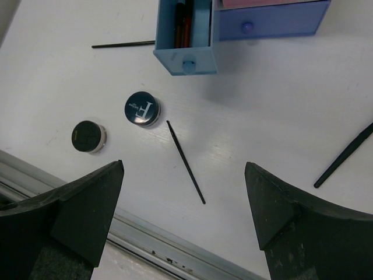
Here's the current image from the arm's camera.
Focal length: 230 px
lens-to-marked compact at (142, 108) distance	41.9 centimetres
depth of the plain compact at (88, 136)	43.8 centimetres
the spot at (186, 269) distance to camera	39.2 centimetres
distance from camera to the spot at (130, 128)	44.8 centimetres
